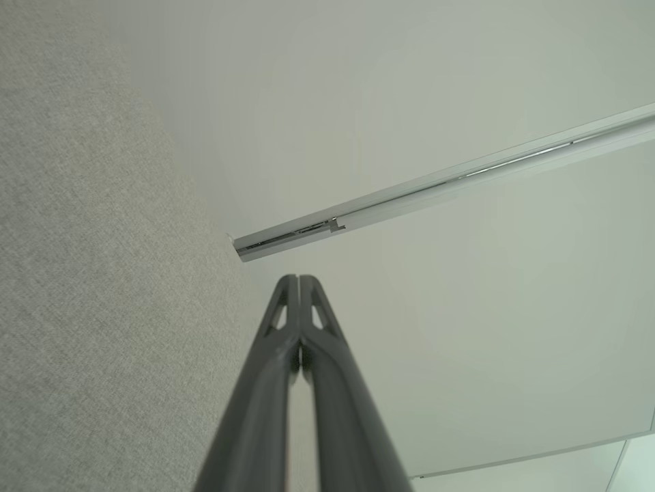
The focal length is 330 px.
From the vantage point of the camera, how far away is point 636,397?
3.353 feet

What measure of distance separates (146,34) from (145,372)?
630 millimetres

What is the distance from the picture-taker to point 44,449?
0.435 ft

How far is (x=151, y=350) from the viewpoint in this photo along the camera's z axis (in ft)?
0.699

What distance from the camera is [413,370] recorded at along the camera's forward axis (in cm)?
96.3

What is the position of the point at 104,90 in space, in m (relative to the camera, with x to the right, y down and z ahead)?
(-0.186, -0.130, 0.268)

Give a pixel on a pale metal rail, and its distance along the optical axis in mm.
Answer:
[482, 170], 728 mm

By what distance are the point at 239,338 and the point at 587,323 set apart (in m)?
0.960

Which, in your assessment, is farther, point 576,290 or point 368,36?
point 576,290

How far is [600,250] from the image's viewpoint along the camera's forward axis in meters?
0.807

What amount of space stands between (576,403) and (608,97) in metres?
0.887

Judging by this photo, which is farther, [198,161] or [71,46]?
[198,161]

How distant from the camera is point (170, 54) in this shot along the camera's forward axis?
1.961 ft

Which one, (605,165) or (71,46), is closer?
(71,46)

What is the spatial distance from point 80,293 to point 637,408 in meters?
1.500

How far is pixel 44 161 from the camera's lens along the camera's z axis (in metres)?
0.181

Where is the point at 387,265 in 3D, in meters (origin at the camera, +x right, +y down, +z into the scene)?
(0.144, 0.048, 0.814)

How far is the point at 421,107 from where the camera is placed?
0.667 m
